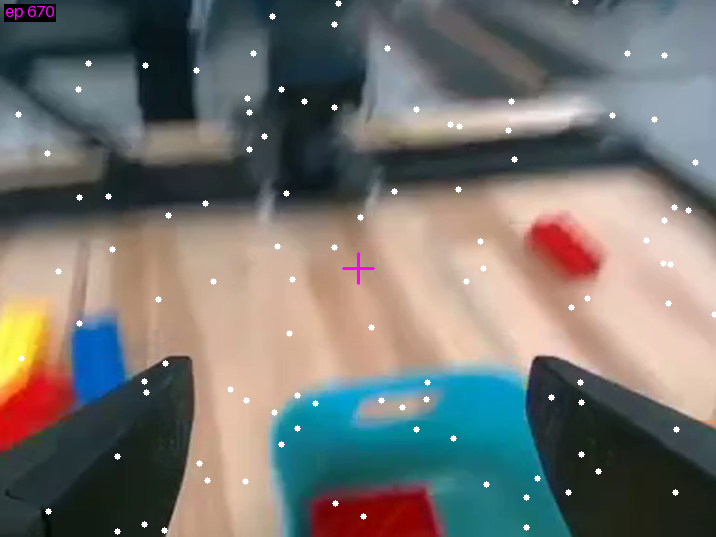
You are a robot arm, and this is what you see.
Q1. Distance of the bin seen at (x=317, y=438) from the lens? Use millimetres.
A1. The bin seen at (x=317, y=438) sits 315 mm from the camera.

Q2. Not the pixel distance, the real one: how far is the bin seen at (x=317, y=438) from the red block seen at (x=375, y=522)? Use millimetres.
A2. The actual distance between the bin seen at (x=317, y=438) and the red block seen at (x=375, y=522) is close to 53 mm.

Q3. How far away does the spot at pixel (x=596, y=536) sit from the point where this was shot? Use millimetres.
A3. The spot at pixel (x=596, y=536) is at a depth of 88 mm.

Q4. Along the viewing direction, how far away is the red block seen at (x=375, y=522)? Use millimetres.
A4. The camera sees the red block seen at (x=375, y=522) at a depth of 314 mm.

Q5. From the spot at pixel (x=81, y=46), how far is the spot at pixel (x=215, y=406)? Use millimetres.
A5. The direct distance between the spot at pixel (x=81, y=46) and the spot at pixel (x=215, y=406) works out to 648 mm.

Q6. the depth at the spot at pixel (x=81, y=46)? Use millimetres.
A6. In camera coordinates, the spot at pixel (x=81, y=46) has a depth of 816 mm.

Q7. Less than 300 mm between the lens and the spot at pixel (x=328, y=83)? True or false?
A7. False.

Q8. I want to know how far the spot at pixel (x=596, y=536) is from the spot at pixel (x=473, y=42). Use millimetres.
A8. The spot at pixel (x=473, y=42) lies at a distance from the spot at pixel (x=596, y=536) of about 3867 mm.

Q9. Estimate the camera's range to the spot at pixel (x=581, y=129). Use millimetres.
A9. From the viewpoint of this photo, the spot at pixel (x=581, y=129) is 731 mm away.

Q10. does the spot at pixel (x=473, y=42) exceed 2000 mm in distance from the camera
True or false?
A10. True.

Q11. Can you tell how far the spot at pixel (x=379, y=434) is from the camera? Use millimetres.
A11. The photo places the spot at pixel (x=379, y=434) at a depth of 329 mm.

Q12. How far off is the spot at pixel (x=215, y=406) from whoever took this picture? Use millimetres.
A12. Along the camera's viewing axis, the spot at pixel (x=215, y=406) is 394 mm out.

